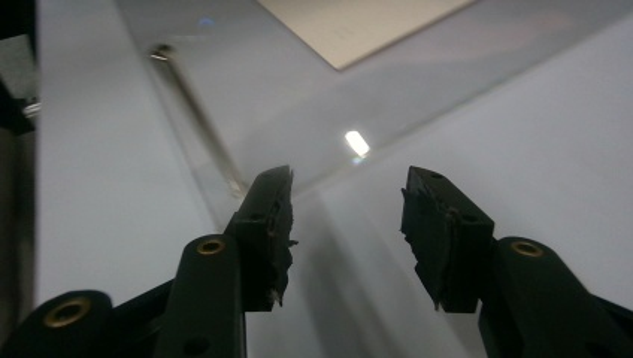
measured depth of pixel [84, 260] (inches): 5.0
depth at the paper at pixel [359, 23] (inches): 7.8
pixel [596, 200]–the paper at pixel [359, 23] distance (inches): 6.0
